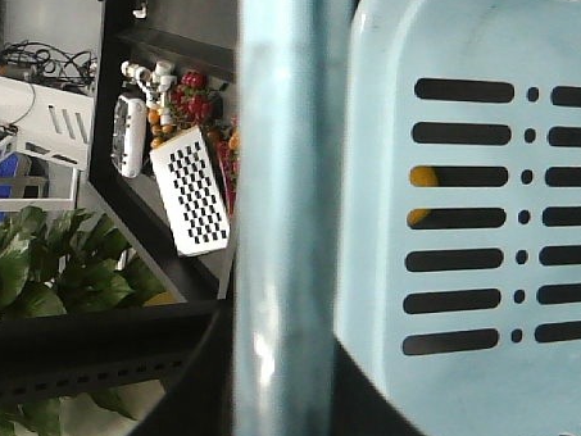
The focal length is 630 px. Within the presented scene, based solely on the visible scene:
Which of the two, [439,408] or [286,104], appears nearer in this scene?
[286,104]

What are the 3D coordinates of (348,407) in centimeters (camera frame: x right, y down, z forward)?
(0.7, 2.4, 8.4)

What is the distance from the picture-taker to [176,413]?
0.267ft

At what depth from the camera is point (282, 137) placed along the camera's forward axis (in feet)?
0.232

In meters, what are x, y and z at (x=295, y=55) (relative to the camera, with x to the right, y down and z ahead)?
(0.001, -0.018, 0.069)

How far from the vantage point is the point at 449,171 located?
25.8cm

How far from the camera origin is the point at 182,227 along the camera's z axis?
118.0 cm

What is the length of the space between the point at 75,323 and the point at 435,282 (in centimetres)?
62.8

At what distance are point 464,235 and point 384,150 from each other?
0.171 ft

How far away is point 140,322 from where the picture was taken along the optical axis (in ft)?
2.741

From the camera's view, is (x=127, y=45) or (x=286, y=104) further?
(x=127, y=45)

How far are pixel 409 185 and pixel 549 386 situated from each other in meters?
0.112

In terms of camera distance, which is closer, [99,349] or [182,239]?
[99,349]

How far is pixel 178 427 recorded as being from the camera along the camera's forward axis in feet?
0.256

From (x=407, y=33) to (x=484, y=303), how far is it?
0.117 metres

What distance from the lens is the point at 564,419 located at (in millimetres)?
275

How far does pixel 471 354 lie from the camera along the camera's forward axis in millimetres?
274

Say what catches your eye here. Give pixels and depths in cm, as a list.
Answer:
- handle [282,101]: 7.0 cm
- basket wall [513,231]: 27.3 cm
